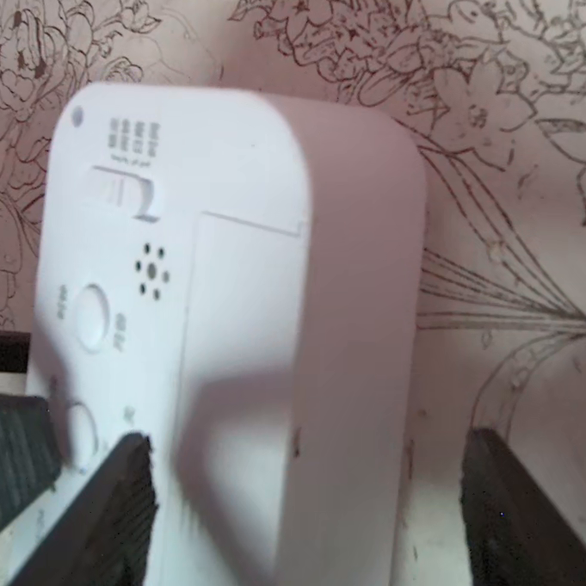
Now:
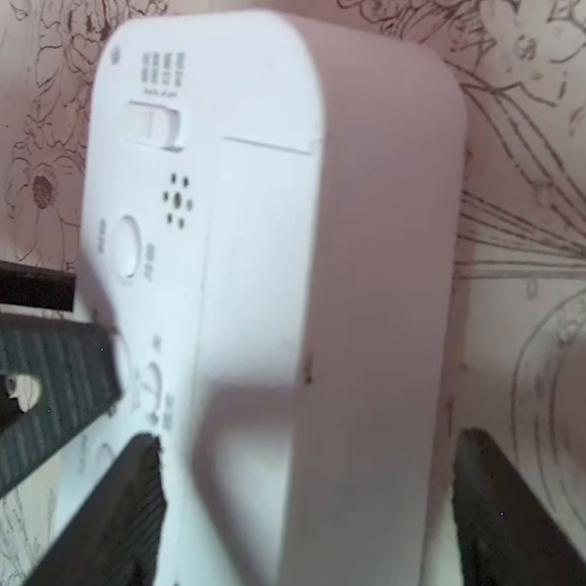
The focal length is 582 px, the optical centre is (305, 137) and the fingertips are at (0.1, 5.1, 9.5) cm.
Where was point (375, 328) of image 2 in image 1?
[351, 389]
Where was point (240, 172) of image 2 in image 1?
[222, 248]
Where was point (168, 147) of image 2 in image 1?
[140, 216]
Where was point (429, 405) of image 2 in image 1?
[395, 452]
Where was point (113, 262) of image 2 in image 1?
[75, 331]
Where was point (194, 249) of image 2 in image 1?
[171, 320]
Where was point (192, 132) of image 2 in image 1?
[167, 204]
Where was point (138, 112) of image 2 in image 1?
[105, 178]
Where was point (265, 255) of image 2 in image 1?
[250, 331]
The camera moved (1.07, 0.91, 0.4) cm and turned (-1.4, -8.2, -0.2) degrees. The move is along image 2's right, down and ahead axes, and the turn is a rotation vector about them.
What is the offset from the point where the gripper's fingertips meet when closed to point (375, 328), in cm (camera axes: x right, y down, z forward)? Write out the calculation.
Same point in image 1: (351, 389)
Lens distortion: small
Without the rotation = (351, 389) rotated by (1.4, 8.2, 0.2) degrees = (435, 378)
Parallax in x = 435 − 375 = 60 px
Pixels from centre = 435 − 305 = 130 px
Depth = (focal length × move right − pixels from centre × move ahead) / parallax = (582 × 1.07 − 130 × 0.4) / 60 = (622.74 − 52) / 60 = 570.74 / 60 = 9.5 cm
Right of the camera ≈ 1.1 cm
Down from the camera ≈ 2.9 cm
From the fingertips = (right, down, depth) − fingertips = (1.1, 2.9, 9.5) − (0.1, 5.1, 9.5) = (1.0, -2.2, 0.0) cm
Is that point where the fingertips would close? no
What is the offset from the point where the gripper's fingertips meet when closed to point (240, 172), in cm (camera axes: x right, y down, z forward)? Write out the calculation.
Same point in image 1: (222, 248)
Lens distortion: small
Without the rotation = (222, 248) rotated by (1.4, 8.2, 0.2) degrees = (306, 232)
Parallax in x = 306 − 240 = 66 px
Pixels from centre = 306 − 305 = 1 px
Depth = (focal length × move right − pixels from centre × move ahead) / parallax = (582 × 1.07 − 1 × 0.4) / 66 = (622.74 − 0.4) / 66 = 622.34 / 66 = 9.4 cm
Right of the camera = (x − centre x) × depth / focal length = (240 − 305) × 9.4 / 582 = -1.0 cm
Down from the camera = (y − centre y) × depth / focal length = (172 − 137) × 9.4 / 582 = 0.6 cm
From the fingertips = (right, down, depth) − fingertips = (-1.0, 0.6, 9.4) − (0.1, 5.1, 9.5) = (-1.1, -4.5, -0.1) cm
Is that point where the fingertips would close? no
